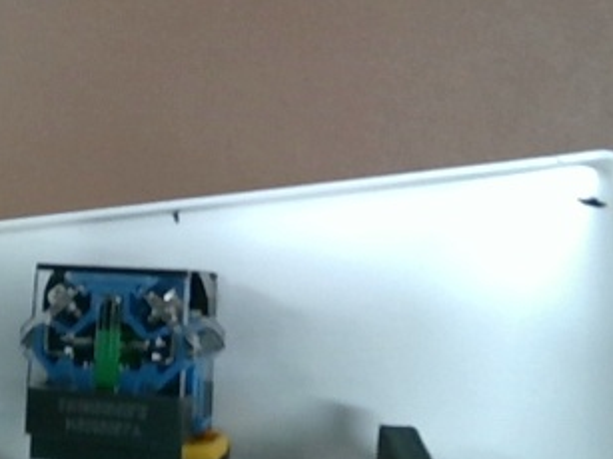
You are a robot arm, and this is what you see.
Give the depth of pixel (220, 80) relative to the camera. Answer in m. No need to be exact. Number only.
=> 0.39
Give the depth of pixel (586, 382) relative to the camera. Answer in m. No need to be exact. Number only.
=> 0.17
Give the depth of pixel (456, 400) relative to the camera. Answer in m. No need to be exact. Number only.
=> 0.18
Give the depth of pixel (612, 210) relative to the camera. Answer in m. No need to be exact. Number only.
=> 0.17
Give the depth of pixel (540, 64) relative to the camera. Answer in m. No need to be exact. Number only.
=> 0.38
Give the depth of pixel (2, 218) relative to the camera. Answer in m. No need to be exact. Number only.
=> 0.40
